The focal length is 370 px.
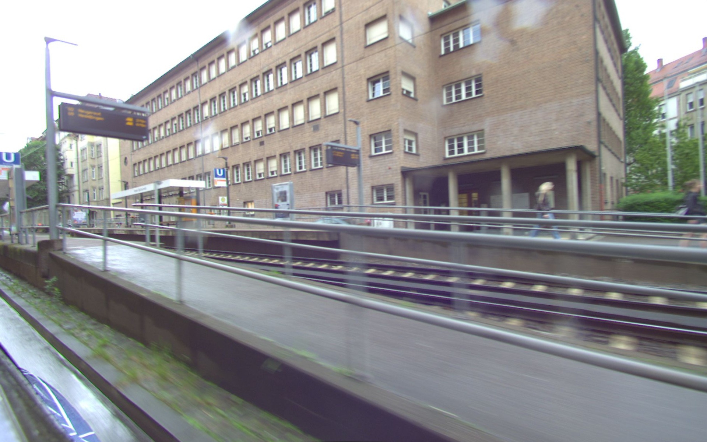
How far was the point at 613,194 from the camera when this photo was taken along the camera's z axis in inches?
945

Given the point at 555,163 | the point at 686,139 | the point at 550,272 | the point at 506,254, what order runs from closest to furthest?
the point at 550,272, the point at 506,254, the point at 555,163, the point at 686,139

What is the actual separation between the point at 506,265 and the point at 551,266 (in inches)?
40.9

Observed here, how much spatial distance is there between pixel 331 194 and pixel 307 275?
16.2 m

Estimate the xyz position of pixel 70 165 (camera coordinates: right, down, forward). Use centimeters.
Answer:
(-5121, -982, 6793)

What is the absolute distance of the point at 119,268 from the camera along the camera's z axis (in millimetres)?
5621

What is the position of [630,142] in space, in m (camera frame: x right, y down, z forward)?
(26.78, -7.09, 34.82)

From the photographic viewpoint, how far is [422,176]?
75.6 ft

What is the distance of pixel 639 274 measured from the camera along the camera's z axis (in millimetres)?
7748

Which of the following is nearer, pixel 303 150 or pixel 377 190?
pixel 377 190

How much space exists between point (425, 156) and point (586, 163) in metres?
8.77

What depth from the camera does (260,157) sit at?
99.3 ft

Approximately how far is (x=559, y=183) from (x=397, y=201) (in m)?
8.80

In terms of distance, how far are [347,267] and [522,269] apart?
5.02 meters

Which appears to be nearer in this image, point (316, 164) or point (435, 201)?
point (435, 201)

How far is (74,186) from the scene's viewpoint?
67.8 m

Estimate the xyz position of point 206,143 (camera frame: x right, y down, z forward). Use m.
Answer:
(-14.13, -7.33, 36.59)

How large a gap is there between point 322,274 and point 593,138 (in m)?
17.3

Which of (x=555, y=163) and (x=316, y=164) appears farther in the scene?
(x=316, y=164)

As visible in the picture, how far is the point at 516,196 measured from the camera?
2145 centimetres

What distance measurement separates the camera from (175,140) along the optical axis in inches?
1583

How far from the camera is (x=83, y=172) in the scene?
60927 mm

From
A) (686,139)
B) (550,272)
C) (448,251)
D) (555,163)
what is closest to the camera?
(550,272)
